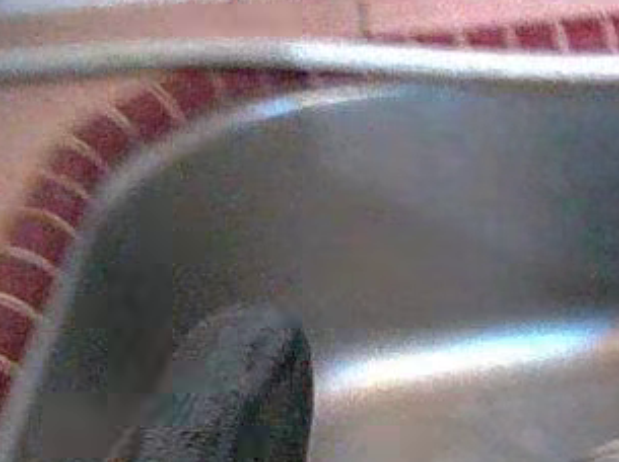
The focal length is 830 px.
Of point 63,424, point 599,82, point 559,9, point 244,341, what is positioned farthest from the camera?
point 559,9

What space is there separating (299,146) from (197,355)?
225 millimetres

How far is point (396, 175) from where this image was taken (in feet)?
1.06

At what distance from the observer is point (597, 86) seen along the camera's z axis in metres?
0.30

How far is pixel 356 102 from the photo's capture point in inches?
12.04

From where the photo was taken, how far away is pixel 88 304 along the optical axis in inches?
9.52

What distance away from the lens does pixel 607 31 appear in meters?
0.30

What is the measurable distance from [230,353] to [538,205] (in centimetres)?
26.2

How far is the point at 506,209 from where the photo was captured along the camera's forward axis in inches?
13.04

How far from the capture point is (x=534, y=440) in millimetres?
339

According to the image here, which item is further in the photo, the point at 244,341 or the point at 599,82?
the point at 599,82

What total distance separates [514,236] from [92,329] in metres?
0.18

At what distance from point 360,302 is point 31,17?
0.595ft

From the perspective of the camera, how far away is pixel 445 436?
1.139 feet

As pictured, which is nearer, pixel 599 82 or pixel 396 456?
pixel 599 82

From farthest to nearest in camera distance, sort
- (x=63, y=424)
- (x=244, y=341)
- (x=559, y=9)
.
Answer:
(x=559, y=9), (x=63, y=424), (x=244, y=341)

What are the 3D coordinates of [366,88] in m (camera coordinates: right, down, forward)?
(0.022, -0.052, 0.304)

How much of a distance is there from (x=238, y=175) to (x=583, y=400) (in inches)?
6.99

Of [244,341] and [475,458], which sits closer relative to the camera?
[244,341]

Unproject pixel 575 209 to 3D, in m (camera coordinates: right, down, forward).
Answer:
(0.110, -0.009, 0.331)

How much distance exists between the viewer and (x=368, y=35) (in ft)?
1.06

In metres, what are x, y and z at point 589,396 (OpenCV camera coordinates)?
(0.124, 0.073, 0.347)

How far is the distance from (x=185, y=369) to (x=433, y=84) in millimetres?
232
